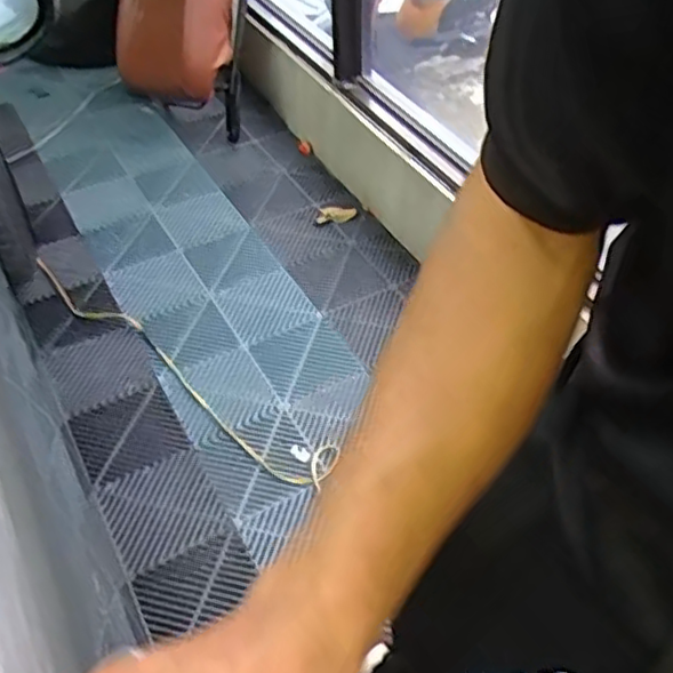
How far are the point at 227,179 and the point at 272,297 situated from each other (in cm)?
41.5

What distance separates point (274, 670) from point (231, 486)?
3.754 feet

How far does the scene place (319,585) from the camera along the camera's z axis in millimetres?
297

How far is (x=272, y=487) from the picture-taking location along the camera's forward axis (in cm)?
138.7

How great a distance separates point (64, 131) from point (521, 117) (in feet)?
6.480

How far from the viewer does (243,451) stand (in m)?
1.452

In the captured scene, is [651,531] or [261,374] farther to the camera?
[261,374]

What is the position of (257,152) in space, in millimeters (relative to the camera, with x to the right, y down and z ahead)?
(-213, -498, 2014)

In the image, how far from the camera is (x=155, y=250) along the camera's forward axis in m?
1.801

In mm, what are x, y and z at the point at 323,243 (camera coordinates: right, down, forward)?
(-31, -228, 1831)

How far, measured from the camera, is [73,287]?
5.501 ft

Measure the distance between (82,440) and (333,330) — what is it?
55.3 cm

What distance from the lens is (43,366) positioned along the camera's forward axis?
1.501 metres

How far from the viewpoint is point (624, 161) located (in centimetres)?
28.8

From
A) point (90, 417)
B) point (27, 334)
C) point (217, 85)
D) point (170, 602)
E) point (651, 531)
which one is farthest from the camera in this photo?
point (217, 85)

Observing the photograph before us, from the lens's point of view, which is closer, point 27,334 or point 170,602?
point 170,602

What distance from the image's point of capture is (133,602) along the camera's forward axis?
49.09 inches

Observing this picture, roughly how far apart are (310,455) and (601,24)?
1216mm

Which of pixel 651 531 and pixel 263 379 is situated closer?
pixel 651 531

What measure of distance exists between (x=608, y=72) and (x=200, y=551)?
1.178m

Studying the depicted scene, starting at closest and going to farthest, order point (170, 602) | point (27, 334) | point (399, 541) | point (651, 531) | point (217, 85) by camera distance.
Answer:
1. point (399, 541)
2. point (651, 531)
3. point (170, 602)
4. point (27, 334)
5. point (217, 85)

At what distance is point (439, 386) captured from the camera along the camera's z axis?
0.331 meters

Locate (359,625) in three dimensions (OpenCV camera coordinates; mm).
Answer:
(9, 110, 291)
